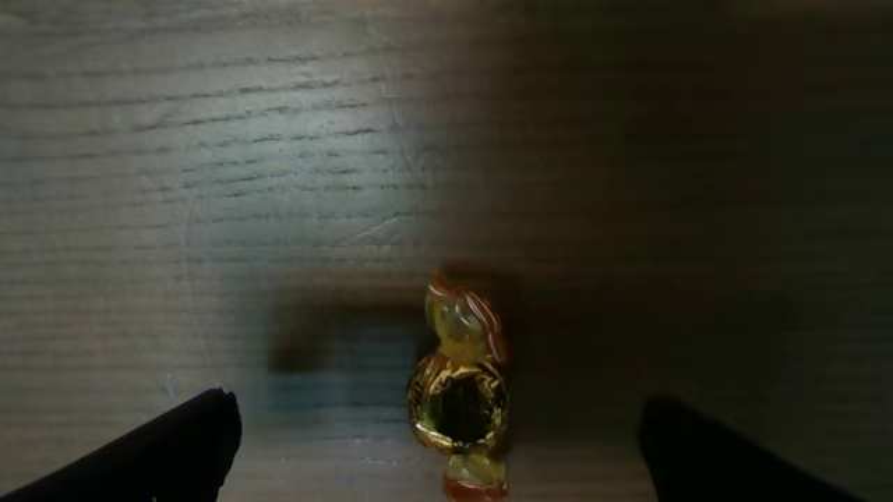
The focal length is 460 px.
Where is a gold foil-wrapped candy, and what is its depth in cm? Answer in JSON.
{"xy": [456, 398], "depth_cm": 9.6}
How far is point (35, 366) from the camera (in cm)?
11.1
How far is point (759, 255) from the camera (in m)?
0.103
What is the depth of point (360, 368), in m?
0.111
